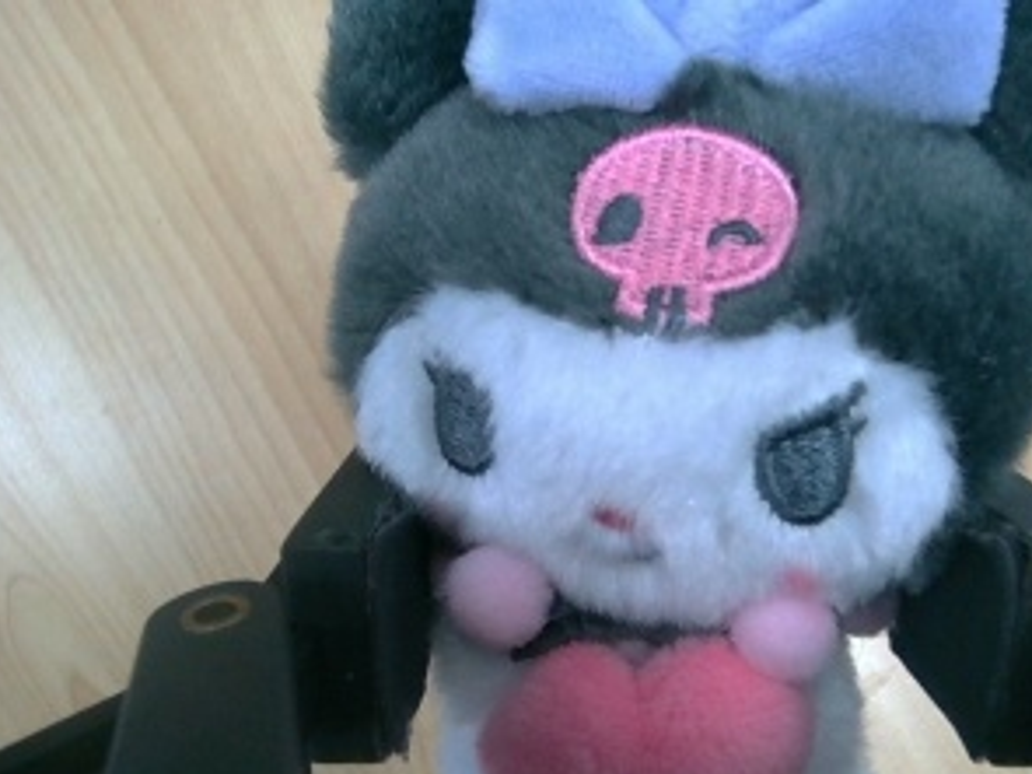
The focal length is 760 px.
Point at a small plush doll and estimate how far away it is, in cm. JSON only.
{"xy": [697, 306], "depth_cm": 6.5}
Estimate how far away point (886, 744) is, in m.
0.29
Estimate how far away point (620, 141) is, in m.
0.06
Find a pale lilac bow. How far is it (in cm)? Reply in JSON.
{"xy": [561, 54], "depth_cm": 6.3}
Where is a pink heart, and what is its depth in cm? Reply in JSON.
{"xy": [648, 751], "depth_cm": 7.0}
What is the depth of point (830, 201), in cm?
6.3
